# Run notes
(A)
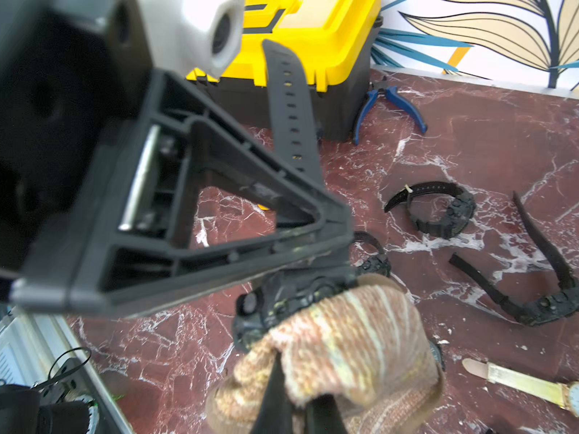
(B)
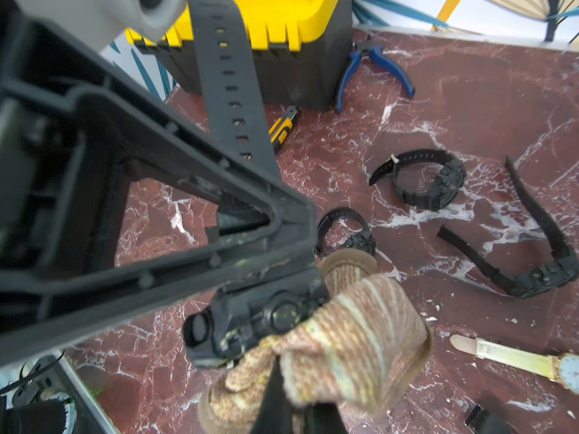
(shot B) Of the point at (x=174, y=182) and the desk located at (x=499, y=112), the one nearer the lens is the point at (x=174, y=182).
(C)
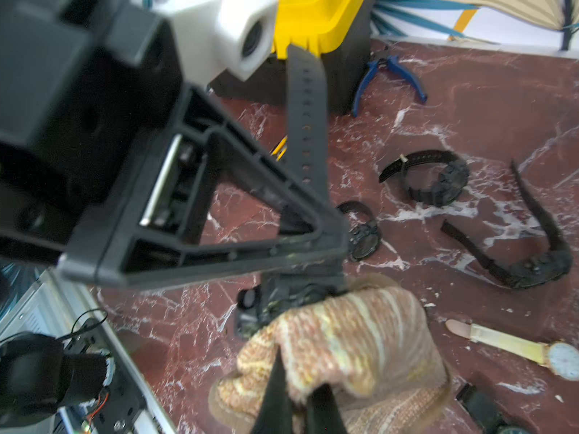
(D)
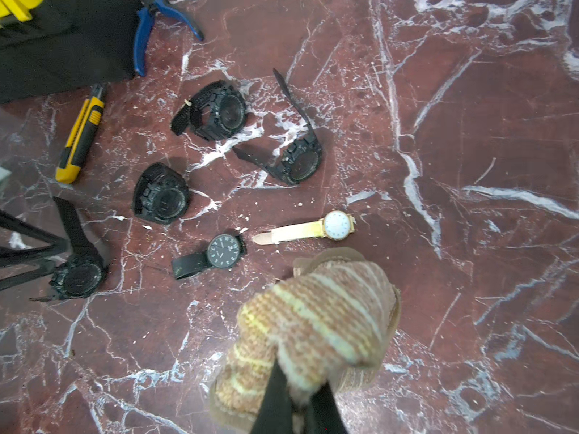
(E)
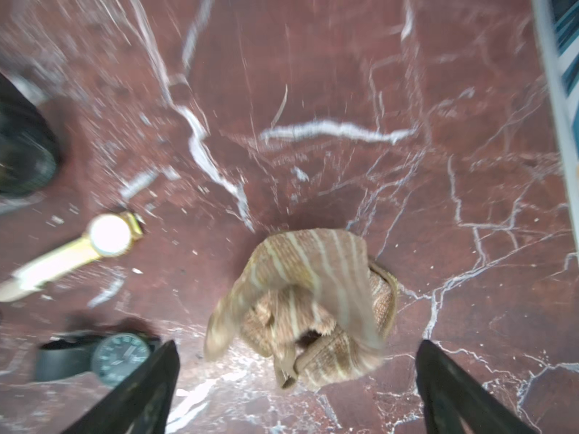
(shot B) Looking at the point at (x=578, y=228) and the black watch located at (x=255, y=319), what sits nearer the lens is the black watch located at (x=255, y=319).
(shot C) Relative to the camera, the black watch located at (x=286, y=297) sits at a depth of 0.096 m.
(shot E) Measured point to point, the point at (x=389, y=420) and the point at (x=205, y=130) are 0.277 m apart.
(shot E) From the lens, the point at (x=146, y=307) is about 0.206 m away.
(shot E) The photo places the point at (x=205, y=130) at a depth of 0.205 m.
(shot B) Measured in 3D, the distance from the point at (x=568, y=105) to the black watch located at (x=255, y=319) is 0.459 m.
